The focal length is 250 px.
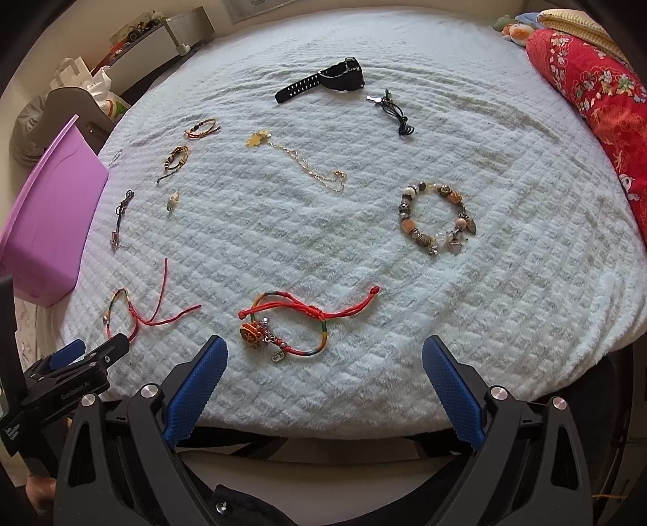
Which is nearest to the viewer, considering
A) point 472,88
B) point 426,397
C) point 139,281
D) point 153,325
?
point 426,397

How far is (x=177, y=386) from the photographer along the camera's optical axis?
2.85 inches

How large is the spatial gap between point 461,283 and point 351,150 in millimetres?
170

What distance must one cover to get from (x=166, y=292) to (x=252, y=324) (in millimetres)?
112

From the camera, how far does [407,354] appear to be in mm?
160

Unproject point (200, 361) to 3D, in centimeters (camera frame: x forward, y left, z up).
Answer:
(9.0, 5.2, -3.5)

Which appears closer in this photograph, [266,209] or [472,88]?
[266,209]

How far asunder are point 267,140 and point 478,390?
1.035ft

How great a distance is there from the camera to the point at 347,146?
240 millimetres

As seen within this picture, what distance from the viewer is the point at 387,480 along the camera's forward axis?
0.169m

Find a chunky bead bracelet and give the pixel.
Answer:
(437, 218)

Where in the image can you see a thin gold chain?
(311,170)

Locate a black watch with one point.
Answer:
(323, 81)

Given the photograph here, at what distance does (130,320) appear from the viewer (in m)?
0.210

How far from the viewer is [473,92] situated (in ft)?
0.836

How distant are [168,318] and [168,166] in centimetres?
25.4

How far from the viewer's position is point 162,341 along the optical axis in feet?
0.644

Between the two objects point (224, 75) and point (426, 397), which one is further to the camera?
point (224, 75)

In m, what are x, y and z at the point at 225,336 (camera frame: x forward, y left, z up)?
(0.189, 0.081, -0.049)

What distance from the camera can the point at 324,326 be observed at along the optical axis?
0.572 ft

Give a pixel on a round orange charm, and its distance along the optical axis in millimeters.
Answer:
(250, 334), 173 millimeters
